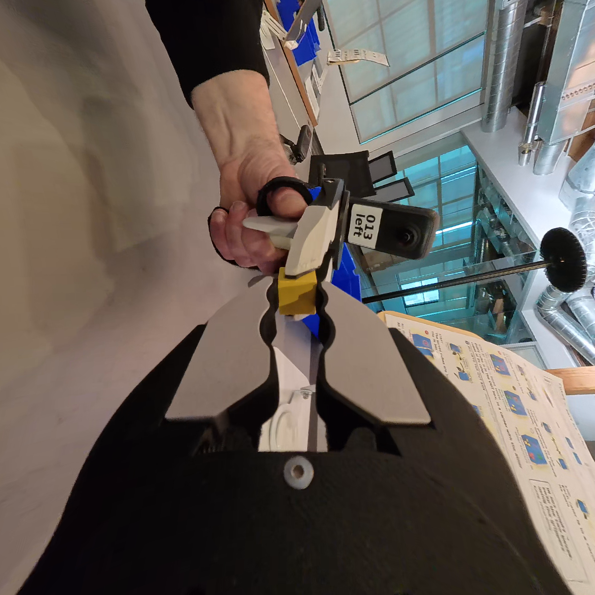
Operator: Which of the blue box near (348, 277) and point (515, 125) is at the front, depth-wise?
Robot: The blue box near (348, 277).
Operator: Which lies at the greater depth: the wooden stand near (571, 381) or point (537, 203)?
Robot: Point (537, 203).
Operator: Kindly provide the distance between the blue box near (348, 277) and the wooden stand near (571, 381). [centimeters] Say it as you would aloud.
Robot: Two hundred fifty-seven centimetres.
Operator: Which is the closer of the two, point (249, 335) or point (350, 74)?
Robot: Point (249, 335).
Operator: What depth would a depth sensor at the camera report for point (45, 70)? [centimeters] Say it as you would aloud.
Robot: Nineteen centimetres.
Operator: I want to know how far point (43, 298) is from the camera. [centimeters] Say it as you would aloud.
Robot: Sixteen centimetres.
